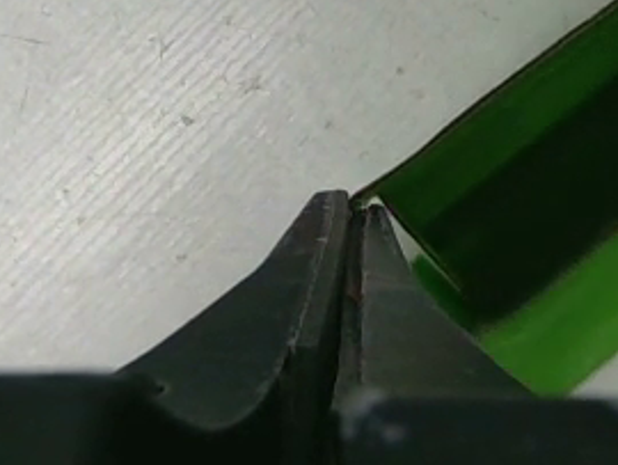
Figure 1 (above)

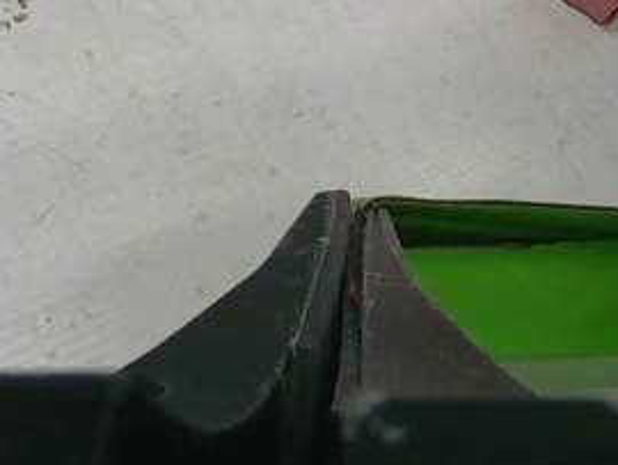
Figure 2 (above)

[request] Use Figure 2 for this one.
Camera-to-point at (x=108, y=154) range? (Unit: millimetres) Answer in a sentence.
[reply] From the lens, the point at (x=108, y=154) is about 242 mm away.
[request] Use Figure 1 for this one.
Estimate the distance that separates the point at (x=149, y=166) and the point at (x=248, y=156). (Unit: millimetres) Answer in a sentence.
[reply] The point at (x=149, y=166) and the point at (x=248, y=156) are 26 mm apart.
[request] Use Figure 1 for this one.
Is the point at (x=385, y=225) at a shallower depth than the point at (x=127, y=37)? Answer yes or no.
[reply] Yes.
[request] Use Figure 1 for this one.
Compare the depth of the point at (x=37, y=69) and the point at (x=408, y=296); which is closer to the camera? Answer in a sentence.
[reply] When the point at (x=37, y=69) and the point at (x=408, y=296) are compared by distance to the camera, the closer is the point at (x=408, y=296).
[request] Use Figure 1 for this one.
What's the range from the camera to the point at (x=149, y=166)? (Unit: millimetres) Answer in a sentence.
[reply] The point at (x=149, y=166) appears at a camera distance of 241 mm.
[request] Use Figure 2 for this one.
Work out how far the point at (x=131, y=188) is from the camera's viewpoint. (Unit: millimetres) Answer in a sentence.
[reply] From the look of it, the point at (x=131, y=188) is 241 mm from the camera.
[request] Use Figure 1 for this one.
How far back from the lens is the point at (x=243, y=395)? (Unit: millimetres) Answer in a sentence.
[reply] Seen from the camera, the point at (x=243, y=395) lies at a depth of 74 mm.
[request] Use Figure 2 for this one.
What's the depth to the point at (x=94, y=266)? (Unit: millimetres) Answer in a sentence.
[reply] The camera is separated from the point at (x=94, y=266) by 232 mm.
